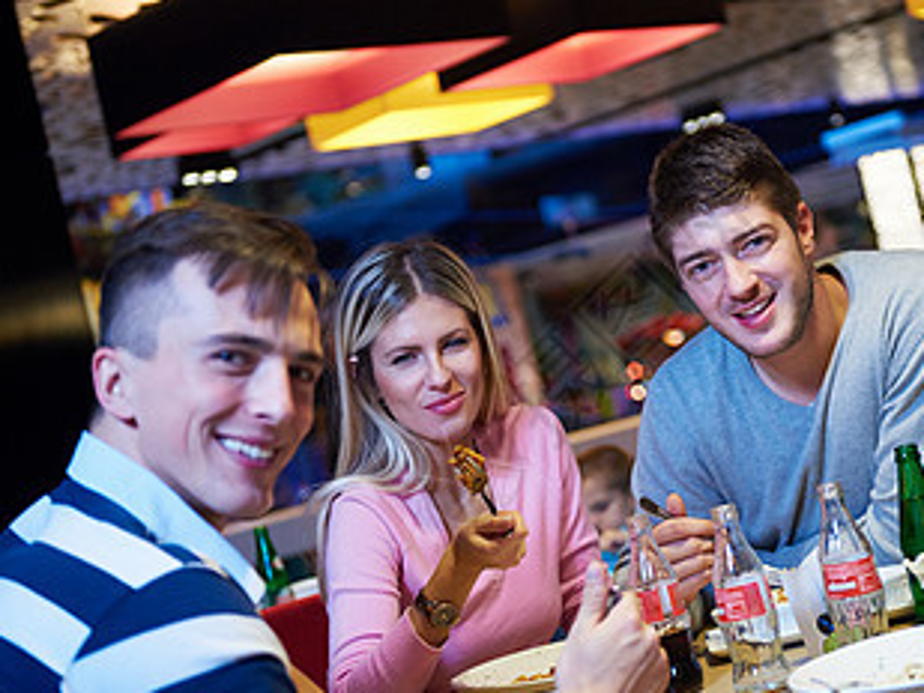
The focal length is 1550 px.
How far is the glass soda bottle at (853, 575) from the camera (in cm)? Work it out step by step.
Opposite edges: (832, 482), (856, 641)
Actual size ≈ 22.4 cm
Size in pixels = sqrt((856 - 832)^2 + (641 - 482)^2) = 161 px
Depth = focal length * actual size / size in pixels = 1550 * 22.4 / 161 = 215.7 cm
